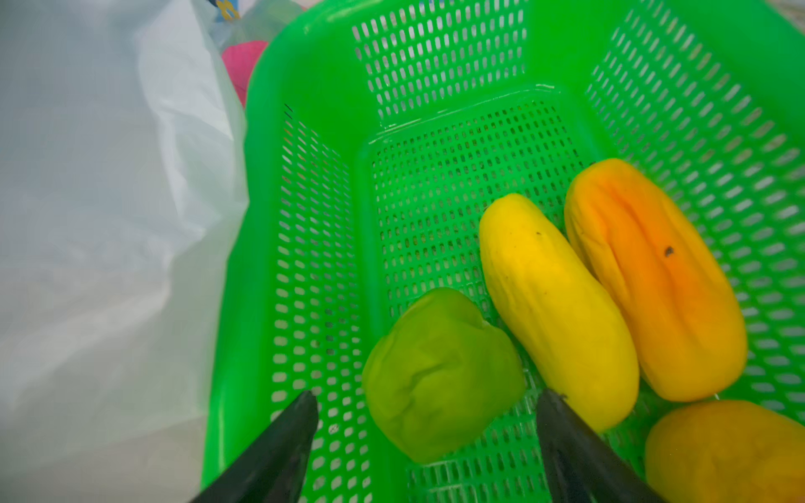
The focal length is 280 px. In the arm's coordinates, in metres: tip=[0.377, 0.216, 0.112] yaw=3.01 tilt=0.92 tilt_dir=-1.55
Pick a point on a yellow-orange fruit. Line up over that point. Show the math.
Yellow-orange fruit: at (732, 452)
Spot straight below the gripper: (432, 400)
Error right in the image ≈ 0.118 m
Error up in the image ≈ -0.019 m
Image right, in the arm's axes = (cos(yaw), sin(yaw)) = (cos(3.01), sin(3.01)) = (-0.991, 0.131)
Image up, in the arm's axes = (-sin(yaw), cos(yaw)) = (-0.131, -0.991)
Move = error right * image right + error up * image up = 0.118 * (-0.991, 0.131) + (-0.019) * (-0.131, -0.991) = (-0.114, 0.034) m
Target = tip + move = (0.377, 0.216) + (-0.114, 0.034) = (0.263, 0.250) m
Length of the move = sqrt((-0.114)^2 + 0.034^2) = 0.119 m
Lined up before the move (within 0.02 m)? 0.119 >= 0.02, so no
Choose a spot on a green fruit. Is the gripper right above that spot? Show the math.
Green fruit: at (440, 375)
Spot straight below the gripper: (432, 400)
Error right in the image ≈ 0.004 m
Error up in the image ≈ 0.010 m
Image right, in the arm's axes = (cos(yaw), sin(yaw)) = (cos(3.01), sin(3.01)) = (-0.991, 0.131)
Image up, in the arm's axes = (-sin(yaw), cos(yaw)) = (-0.131, -0.991)
Move = error right * image right + error up * image up = 0.004 * (-0.991, 0.131) + 0.010 * (-0.131, -0.991) = (-0.005, -0.009) m
Target = tip + move = (0.377, 0.216) + (-0.005, -0.009) = (0.372, 0.207) m
Length of the move = sqrt((-0.005)^2 + (-0.009)^2) = 0.010 m
Lined up (within 0.02 m)? 0.010 < 0.02, so yes
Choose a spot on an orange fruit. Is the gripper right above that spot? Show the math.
Orange fruit: at (653, 278)
Spot straight below the gripper: (432, 400)
Error right in the image ≈ 0.108 m
Error up in the image ≈ 0.051 m
Image right, in the arm's axes = (cos(yaw), sin(yaw)) = (cos(3.01), sin(3.01)) = (-0.991, 0.131)
Image up, in the arm's axes = (-sin(yaw), cos(yaw)) = (-0.131, -0.991)
Move = error right * image right + error up * image up = 0.108 * (-0.991, 0.131) + 0.051 * (-0.131, -0.991) = (-0.114, -0.036) m
Target = tip + move = (0.377, 0.216) + (-0.114, -0.036) = (0.263, 0.180) m
Length of the move = sqrt((-0.114)^2 + (-0.036)^2) = 0.120 m
Lined up (within 0.02 m)? 0.120 >= 0.02, so no
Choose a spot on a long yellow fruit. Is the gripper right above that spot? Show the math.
Long yellow fruit: at (558, 304)
Spot straight below the gripper: (432, 400)
Error right in the image ≈ 0.062 m
Error up in the image ≈ 0.041 m
Image right, in the arm's axes = (cos(yaw), sin(yaw)) = (cos(3.01), sin(3.01)) = (-0.991, 0.131)
Image up, in the arm's axes = (-sin(yaw), cos(yaw)) = (-0.131, -0.991)
Move = error right * image right + error up * image up = 0.062 * (-0.991, 0.131) + 0.041 * (-0.131, -0.991) = (-0.067, -0.033) m
Target = tip + move = (0.377, 0.216) + (-0.067, -0.033) = (0.310, 0.183) m
Length of the move = sqrt((-0.067)^2 + (-0.033)^2) = 0.075 m
Lined up (within 0.02 m)? 0.075 >= 0.02, so no
